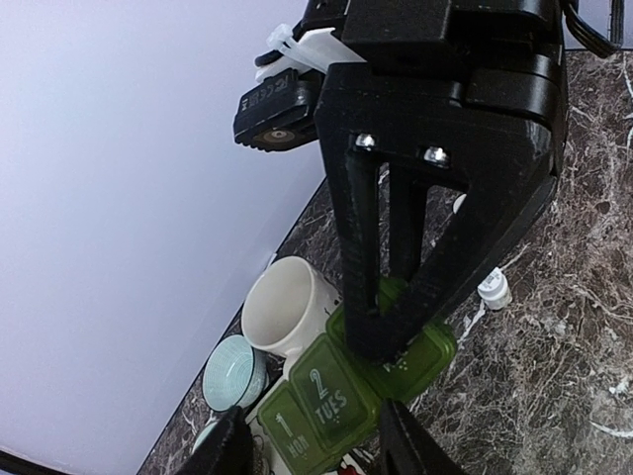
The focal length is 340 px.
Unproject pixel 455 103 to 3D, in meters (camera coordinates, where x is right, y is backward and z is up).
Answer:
(0.033, -0.067, 0.030)

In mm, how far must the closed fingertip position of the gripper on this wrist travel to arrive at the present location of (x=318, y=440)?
27

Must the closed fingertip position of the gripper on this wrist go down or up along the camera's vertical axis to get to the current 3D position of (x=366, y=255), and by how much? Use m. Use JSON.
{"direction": "up", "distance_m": 0.049}

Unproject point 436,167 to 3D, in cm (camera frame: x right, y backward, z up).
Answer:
(3.1, -7.6, 1.7)

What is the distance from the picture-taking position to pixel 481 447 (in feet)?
0.751

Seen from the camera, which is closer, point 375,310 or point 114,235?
point 375,310

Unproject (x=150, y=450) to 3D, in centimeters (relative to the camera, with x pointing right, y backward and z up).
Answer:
(-32.5, -55.4, -43.7)

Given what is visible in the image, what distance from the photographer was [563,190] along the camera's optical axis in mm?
294

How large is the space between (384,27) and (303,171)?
22.85 inches

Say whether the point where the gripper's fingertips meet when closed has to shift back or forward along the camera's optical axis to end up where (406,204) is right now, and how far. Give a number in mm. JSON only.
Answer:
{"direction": "forward", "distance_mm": 32}

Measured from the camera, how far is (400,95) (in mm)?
77

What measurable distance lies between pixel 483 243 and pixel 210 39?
0.569 meters

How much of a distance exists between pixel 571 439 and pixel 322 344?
24.6 cm

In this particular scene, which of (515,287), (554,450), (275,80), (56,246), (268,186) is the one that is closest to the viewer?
(275,80)

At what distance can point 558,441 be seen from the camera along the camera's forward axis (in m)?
0.186

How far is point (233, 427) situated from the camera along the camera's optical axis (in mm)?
78

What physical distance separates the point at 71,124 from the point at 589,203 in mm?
670

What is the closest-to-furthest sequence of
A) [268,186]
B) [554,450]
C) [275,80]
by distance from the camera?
[275,80] → [554,450] → [268,186]

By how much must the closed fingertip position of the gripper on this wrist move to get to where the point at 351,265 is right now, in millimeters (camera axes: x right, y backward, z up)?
(10, -7, 46)

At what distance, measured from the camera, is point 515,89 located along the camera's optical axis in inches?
2.21

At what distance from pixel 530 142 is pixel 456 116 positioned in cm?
1.8

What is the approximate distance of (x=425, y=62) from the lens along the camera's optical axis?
0.210 ft

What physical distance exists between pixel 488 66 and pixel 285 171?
567mm

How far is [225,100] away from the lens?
524mm

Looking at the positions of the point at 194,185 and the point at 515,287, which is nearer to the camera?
the point at 515,287

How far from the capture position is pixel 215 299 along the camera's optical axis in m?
0.592

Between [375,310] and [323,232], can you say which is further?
[323,232]
